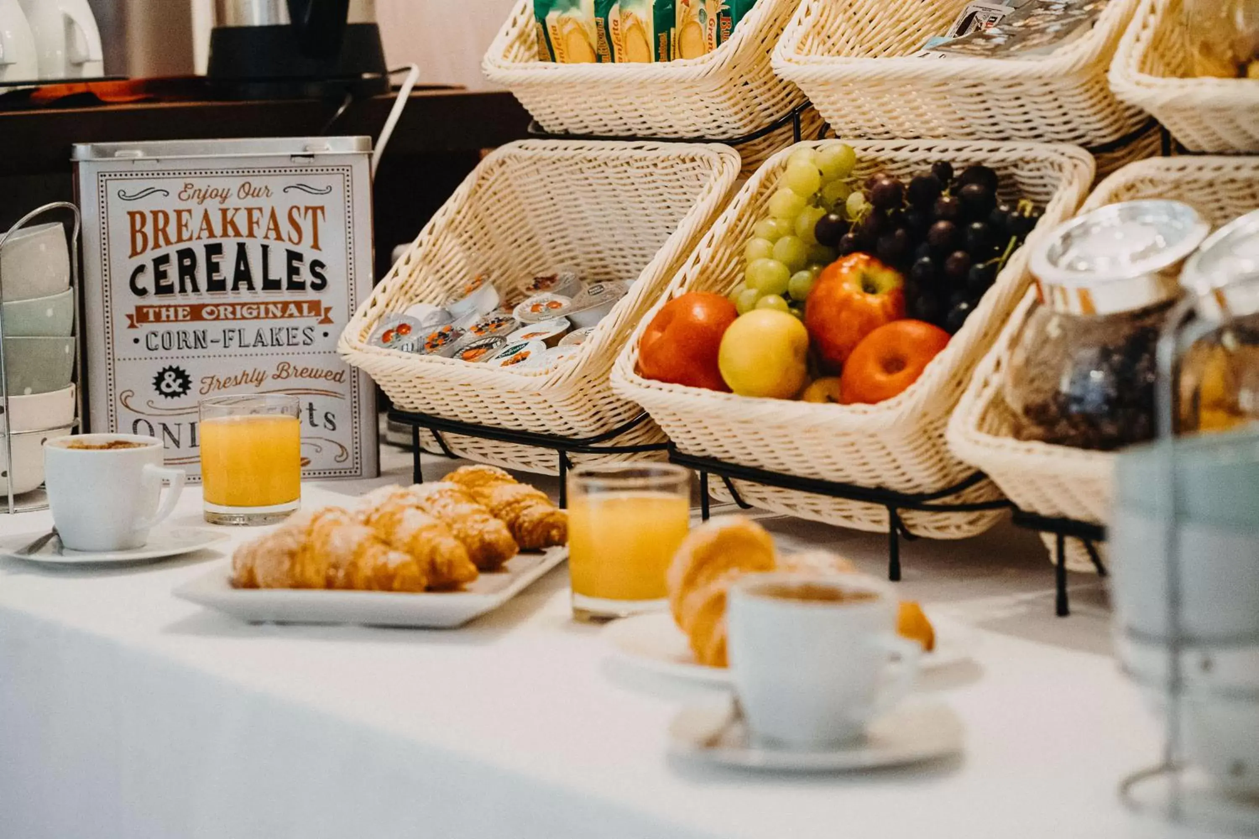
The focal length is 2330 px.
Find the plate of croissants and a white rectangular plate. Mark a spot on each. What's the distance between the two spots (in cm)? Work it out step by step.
Plate of croissants: at (394, 556), depth ≈ 159.8 cm
White rectangular plate: at (372, 600), depth ≈ 159.2 cm
Difference across the image ≈ 3.3 cm
Depth difference = 159.8 - 159.2 = 0.6 cm
Total distance = sqrt(difference across the image^2 + depth difference^2) = sqrt(3.3^2 + 0.6^2) = 3.4 cm
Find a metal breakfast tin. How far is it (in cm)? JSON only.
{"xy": [227, 288], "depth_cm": 212.8}
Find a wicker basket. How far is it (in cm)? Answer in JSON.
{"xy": [854, 428], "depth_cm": 166.1}
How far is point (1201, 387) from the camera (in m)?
1.456
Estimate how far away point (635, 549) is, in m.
1.588
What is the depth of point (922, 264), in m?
1.755
